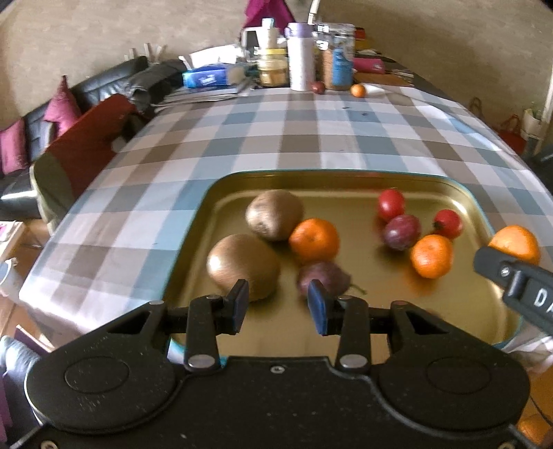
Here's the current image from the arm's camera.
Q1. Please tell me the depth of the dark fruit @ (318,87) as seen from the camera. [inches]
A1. The depth is 22.0 inches.

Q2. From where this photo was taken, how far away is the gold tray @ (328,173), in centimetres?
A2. It's roughly 27.8 centimetres from the lens.

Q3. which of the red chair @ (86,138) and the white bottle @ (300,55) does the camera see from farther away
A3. The white bottle, it's more distant.

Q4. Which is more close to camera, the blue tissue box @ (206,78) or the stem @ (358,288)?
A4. The stem is closer to the camera.

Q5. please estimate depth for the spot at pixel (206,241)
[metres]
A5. 0.252 metres, roughly.

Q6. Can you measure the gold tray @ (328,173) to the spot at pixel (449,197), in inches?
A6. About 6.2 inches, straight-line.

